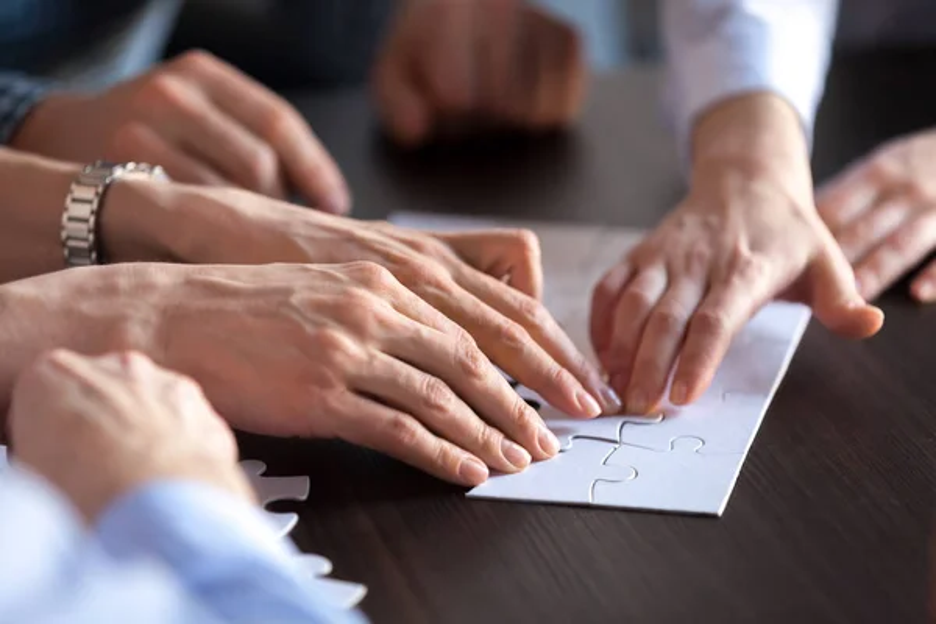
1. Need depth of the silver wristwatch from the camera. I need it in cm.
~89.5 cm
